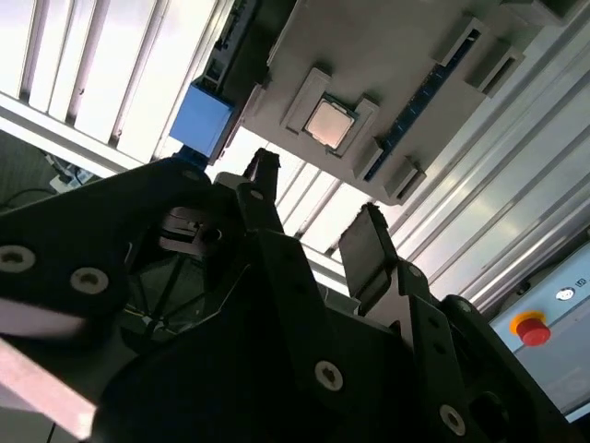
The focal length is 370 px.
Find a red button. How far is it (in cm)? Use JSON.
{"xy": [533, 332], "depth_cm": 37.3}
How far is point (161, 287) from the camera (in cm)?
146.9
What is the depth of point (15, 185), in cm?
130.1
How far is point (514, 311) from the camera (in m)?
0.388
